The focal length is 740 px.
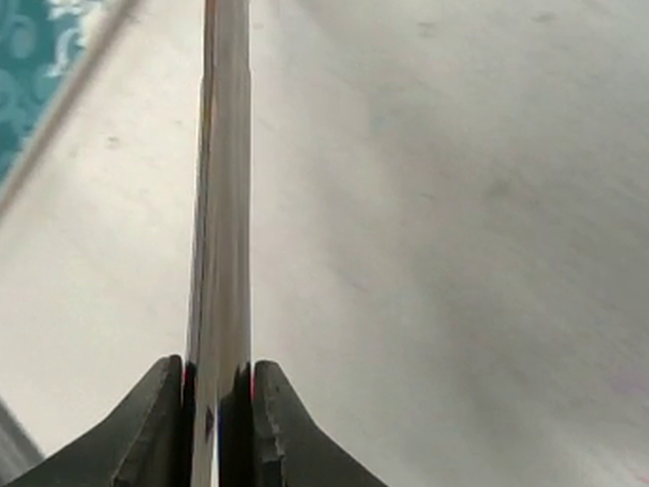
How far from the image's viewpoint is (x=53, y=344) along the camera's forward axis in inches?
11.65

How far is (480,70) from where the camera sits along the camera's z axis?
0.21 metres

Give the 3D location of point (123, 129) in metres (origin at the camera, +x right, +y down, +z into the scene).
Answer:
(-0.074, -0.042, 0.270)

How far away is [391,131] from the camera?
0.22 m

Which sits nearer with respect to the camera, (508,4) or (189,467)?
(189,467)

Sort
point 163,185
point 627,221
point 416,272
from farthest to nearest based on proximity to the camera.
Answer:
1. point 163,185
2. point 416,272
3. point 627,221

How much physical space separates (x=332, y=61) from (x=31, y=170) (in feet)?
0.47

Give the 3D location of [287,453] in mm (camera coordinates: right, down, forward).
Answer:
(-5, 27, 95)

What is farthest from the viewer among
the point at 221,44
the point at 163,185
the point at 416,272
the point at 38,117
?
the point at 38,117

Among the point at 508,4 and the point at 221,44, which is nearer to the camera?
the point at 221,44

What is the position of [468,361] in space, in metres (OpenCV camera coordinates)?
(0.040, 0.034, 0.212)

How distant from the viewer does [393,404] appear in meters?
0.22

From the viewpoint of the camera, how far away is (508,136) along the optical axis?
0.20 metres

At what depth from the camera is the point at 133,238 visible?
0.890 feet

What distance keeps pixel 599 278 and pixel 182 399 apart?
118mm

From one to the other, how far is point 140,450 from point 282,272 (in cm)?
14.7

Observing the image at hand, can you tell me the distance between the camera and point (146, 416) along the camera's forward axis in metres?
0.11

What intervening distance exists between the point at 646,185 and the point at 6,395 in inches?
10.39

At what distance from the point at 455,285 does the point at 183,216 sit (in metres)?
0.10

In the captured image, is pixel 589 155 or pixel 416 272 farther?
pixel 416 272

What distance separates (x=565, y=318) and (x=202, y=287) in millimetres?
106

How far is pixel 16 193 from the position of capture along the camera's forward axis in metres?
0.30

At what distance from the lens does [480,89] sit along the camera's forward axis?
0.21 meters
